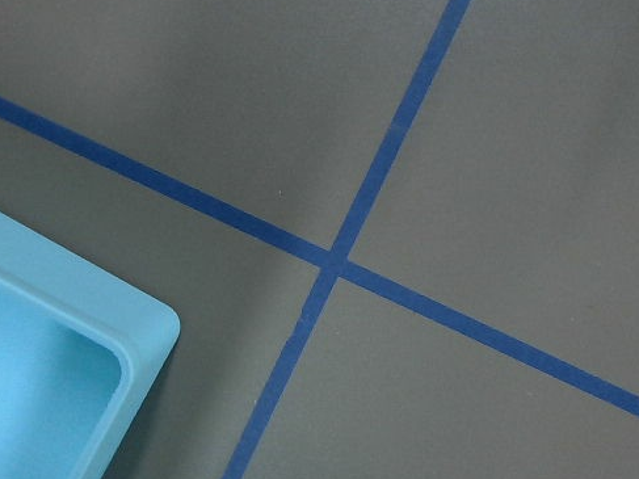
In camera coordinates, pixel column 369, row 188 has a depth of 32.6 cm.
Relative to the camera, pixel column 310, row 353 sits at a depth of 33.1 cm.
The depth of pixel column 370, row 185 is 32.5 cm.
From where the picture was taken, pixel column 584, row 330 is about 32.2 cm away.
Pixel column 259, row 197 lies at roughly 32.9 cm from the camera.
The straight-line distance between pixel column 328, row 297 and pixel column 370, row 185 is 6.5 cm.
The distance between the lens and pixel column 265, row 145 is 32.8 cm.
